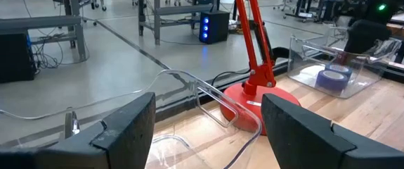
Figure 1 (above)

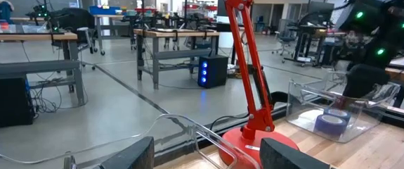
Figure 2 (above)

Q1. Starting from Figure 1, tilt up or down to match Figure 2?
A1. Up

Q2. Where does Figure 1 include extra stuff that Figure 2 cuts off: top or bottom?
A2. Bottom

